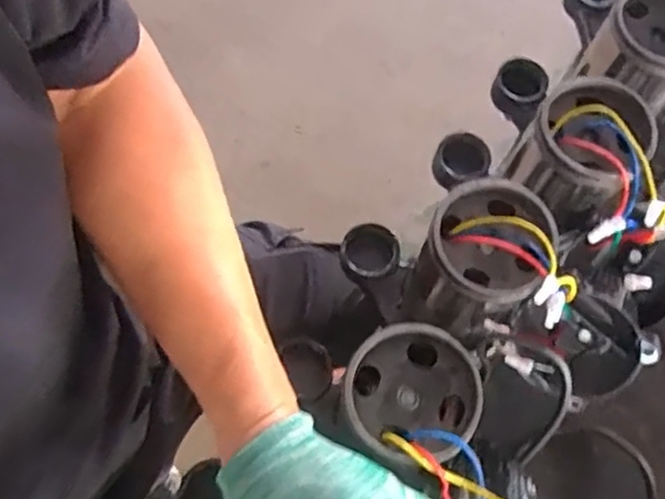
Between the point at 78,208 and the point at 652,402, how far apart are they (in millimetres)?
531

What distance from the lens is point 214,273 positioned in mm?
377

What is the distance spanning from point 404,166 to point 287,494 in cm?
187.8

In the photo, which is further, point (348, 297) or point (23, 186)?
point (348, 297)

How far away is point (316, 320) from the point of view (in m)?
0.64

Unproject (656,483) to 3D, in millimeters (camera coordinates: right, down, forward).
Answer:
(299, 215, 588)

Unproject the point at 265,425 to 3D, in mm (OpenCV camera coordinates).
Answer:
(-37, 98, 362)

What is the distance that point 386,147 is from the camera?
2228 millimetres

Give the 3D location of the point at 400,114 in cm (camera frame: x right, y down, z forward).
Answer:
(23.5, -46.3, 222.5)

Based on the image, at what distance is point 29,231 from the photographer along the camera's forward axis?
1.066 ft

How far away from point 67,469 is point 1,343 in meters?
0.13

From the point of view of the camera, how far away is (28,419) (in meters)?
0.35

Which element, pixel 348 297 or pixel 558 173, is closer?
pixel 558 173

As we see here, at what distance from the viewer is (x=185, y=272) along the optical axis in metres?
0.38

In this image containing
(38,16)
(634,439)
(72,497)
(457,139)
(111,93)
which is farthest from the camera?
(457,139)

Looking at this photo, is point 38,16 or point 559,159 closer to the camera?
point 38,16

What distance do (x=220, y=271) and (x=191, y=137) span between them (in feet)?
0.27

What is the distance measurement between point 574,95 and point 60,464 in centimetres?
45.3

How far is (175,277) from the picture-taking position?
0.38 m

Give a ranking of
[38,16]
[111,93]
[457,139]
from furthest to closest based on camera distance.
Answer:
1. [457,139]
2. [111,93]
3. [38,16]

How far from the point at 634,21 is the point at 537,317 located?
267mm

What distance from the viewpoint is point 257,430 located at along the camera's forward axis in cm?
36.1

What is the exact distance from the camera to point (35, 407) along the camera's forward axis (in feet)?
1.16
